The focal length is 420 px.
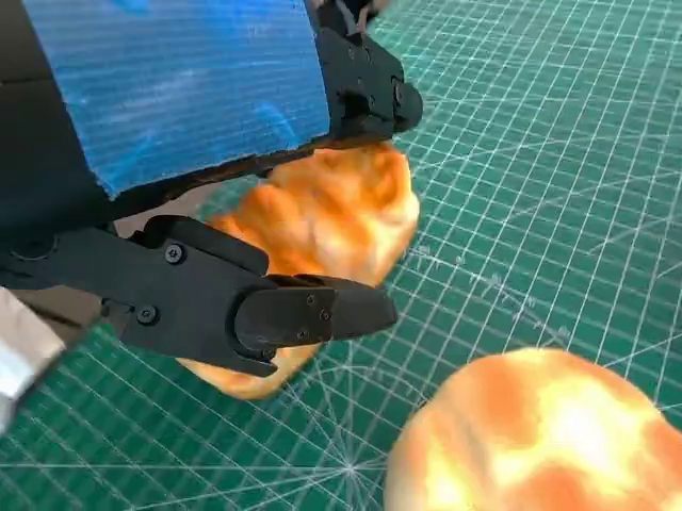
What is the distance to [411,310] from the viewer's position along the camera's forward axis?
167mm

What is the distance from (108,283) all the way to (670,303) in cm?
18.4

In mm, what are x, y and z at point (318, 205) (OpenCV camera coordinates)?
(-8, -19, 149)

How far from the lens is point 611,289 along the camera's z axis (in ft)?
0.529

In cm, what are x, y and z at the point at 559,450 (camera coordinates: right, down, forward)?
(4.9, 4.3, 9.2)

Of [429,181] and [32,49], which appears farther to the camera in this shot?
[429,181]

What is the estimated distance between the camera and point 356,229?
0.502 ft

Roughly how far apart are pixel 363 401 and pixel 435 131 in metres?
0.144

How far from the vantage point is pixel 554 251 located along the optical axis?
173mm

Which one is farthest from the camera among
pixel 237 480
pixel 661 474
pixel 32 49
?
pixel 237 480

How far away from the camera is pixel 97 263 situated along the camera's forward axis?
0.071 m

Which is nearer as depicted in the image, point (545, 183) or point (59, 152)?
point (59, 152)

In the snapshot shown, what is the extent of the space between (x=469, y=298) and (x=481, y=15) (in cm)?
21.0

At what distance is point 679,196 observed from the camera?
0.179 metres

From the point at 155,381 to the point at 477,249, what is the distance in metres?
0.143

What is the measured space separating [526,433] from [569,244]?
107mm

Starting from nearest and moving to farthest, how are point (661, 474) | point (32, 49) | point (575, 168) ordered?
point (32, 49) < point (661, 474) < point (575, 168)

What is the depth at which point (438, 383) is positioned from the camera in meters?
0.150

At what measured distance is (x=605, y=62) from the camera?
0.763 feet

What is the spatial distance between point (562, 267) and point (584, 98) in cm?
10.9

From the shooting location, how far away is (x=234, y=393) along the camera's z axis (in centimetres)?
14.3

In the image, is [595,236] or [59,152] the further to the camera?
[595,236]

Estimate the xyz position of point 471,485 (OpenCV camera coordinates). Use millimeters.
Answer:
(29, 51, 93)
